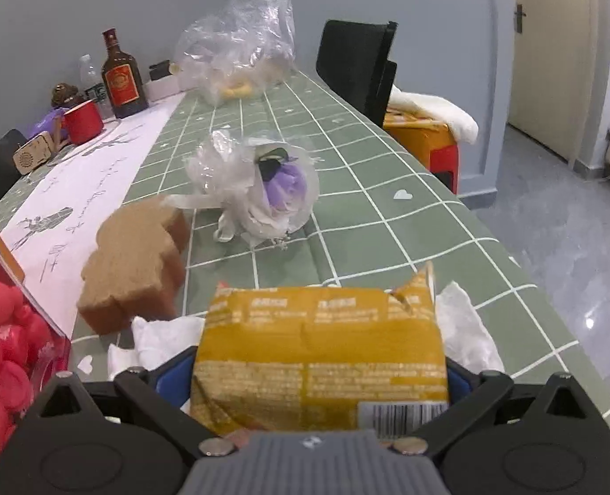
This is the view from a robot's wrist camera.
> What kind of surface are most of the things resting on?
They are on a long table with a green cover patterned with white grid lines.
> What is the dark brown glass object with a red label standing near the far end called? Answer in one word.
Bottle
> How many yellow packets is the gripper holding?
The gripper is holding one yellow packet.
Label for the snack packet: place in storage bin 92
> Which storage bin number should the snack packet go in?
The snack packet should go in storage bin 92.
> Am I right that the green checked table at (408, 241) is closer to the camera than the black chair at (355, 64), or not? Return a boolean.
True
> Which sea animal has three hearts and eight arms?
An octopus
